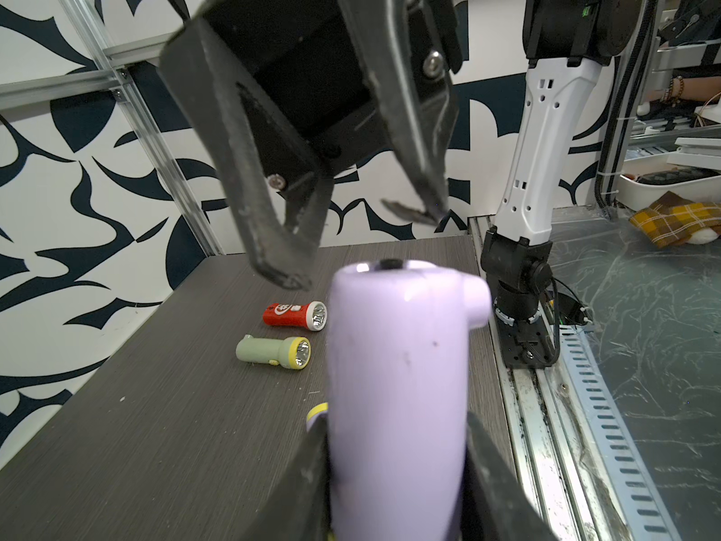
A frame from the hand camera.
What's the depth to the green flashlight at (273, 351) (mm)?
roughly 501 millimetres
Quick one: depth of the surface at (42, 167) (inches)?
roughly 23.6 inches
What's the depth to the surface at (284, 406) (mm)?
roughly 463 millimetres
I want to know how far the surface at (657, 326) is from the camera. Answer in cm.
roughly 40.2 centimetres
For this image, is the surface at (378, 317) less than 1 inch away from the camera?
no
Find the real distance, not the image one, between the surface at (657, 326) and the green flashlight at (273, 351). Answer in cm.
roughly 57.9 centimetres
